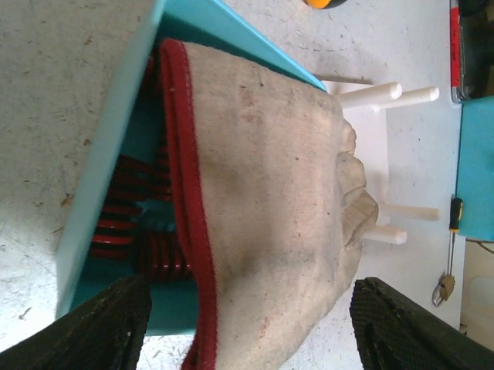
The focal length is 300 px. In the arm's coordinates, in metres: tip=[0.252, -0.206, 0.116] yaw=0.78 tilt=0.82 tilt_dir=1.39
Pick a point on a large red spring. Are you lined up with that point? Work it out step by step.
Large red spring: pixel (162, 261)
Going straight down, the gripper lands at: (237, 287)
Error right in the picture ≈ 0.005 m (measured in the arm's xy plane; from this camera angle, the point appears left of the landing spot)
Error up in the picture ≈ -0.006 m (measured in the arm's xy plane; from this camera angle, the point appears above the landing spot)
Picture right, in the arm's axes = (cos(yaw), sin(yaw)) = (cos(0.78), sin(0.78)) = (0.711, 0.703)
Picture up, in the arm's axes = (-sin(yaw), cos(yaw)) = (-0.703, 0.711)
Move = error right * picture right + error up * picture up = 0.005 * (0.711, 0.703) + (-0.006) * (-0.703, 0.711) = (0.008, -0.001) m
New position = tip + move = (0.252, -0.206) + (0.008, -0.001) = (0.260, -0.207) m
Length of the move = sqrt(0.008^2 + (-0.001)^2) = 0.008 m
Lined up (within 0.02 m)? 0.008 < 0.02, so yes
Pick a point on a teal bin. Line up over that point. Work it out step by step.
Teal bin: pixel (134, 134)
Going straight down, the gripper lands at: (237, 287)
Error right in the picture ≈ 0.000 m
Error up in the picture ≈ 0.065 m
Picture right, in the arm's axes = (cos(yaw), sin(yaw)) = (cos(0.78), sin(0.78)) = (0.711, 0.703)
Picture up, in the arm's axes = (-sin(yaw), cos(yaw)) = (-0.703, 0.711)
Move = error right * picture right + error up * picture up = 0.000 * (0.711, 0.703) + 0.065 * (-0.703, 0.711) = (-0.046, 0.046) m
New position = tip + move = (0.252, -0.206) + (-0.046, 0.046) = (0.206, -0.160) m
Length of the move = sqrt((-0.046)^2 + 0.046^2) = 0.065 m
Lined up before the move (within 0.02 m)? 0.065 >= 0.02, so no
